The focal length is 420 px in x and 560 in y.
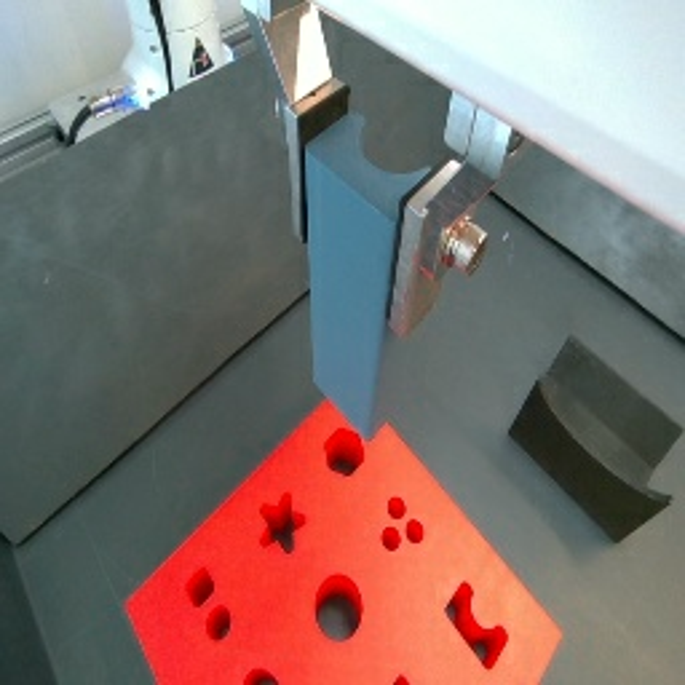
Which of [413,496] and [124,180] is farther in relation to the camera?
[124,180]

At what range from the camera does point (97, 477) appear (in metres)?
0.400

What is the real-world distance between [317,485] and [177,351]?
18.5 cm

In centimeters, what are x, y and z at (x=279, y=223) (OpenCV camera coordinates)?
(-6.3, -10.5, 48.1)

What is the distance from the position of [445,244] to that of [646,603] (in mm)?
387

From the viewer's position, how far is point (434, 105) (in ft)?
1.832

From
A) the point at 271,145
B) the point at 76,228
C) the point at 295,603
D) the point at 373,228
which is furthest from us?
the point at 271,145

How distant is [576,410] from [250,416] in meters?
0.341

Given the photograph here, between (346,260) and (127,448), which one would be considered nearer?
(346,260)

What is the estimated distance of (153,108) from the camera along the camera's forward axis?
0.402 metres

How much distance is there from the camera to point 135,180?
398 mm

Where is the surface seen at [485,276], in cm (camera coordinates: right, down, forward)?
(19.2, -6.5, 53.1)

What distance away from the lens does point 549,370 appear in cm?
45.5

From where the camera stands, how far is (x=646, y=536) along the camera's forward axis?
1.259 feet

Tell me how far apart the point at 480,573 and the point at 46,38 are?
76.0 cm

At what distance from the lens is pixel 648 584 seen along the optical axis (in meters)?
0.364

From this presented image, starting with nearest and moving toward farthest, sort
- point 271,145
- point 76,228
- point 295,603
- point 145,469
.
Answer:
point 295,603, point 76,228, point 145,469, point 271,145

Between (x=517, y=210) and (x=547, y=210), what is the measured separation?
40mm

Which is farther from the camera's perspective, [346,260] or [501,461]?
[501,461]

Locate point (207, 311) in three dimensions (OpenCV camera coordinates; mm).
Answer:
(-134, -27, 443)

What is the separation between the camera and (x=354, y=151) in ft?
0.438

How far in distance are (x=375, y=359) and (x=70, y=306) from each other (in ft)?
1.093

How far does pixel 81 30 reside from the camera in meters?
0.625
